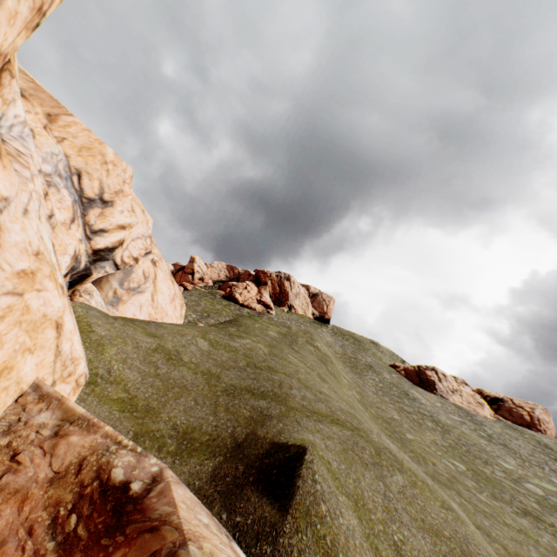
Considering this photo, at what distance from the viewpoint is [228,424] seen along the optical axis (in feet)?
27.2

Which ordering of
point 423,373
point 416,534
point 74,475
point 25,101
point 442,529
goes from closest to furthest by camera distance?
1. point 74,475
2. point 416,534
3. point 442,529
4. point 25,101
5. point 423,373

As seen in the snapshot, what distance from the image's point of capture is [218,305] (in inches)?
2229

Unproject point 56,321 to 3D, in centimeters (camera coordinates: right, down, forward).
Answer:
(-499, 97, 625)

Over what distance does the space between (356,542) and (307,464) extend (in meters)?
1.46

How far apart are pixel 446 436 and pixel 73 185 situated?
3316cm

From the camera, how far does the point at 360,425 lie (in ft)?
33.8

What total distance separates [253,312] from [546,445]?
48.8 metres

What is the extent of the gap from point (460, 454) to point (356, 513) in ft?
75.8

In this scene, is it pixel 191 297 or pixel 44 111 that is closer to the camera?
pixel 44 111

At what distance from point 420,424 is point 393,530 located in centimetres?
2466

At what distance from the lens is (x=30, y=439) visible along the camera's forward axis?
4738mm

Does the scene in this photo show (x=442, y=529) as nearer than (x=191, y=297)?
Yes

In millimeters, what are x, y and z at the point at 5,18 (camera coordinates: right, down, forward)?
(-3071, -2924, 3135)

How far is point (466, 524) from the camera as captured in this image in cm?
784

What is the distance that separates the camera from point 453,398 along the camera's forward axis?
48.3m

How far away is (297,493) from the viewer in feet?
17.5

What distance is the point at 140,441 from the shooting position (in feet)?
22.8

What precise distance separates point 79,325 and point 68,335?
3784 millimetres

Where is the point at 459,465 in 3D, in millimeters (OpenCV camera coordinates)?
(13182, 13626, 20328)

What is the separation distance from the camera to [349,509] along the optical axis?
584 centimetres

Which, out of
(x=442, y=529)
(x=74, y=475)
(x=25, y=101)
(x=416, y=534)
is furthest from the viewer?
(x=25, y=101)
